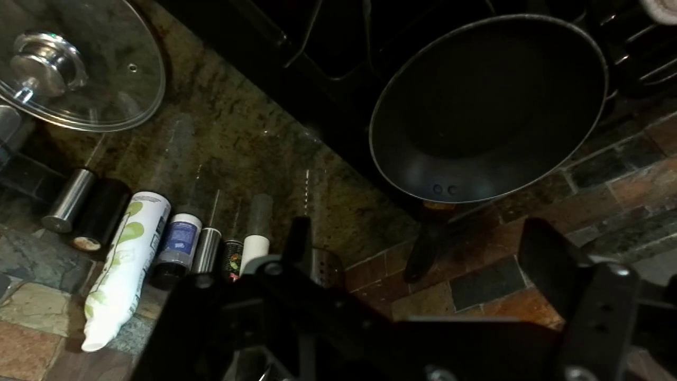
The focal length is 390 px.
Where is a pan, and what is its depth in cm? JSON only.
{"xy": [489, 106], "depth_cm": 37.6}
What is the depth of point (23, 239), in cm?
47.5
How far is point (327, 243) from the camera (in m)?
0.652
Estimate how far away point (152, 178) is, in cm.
52.0
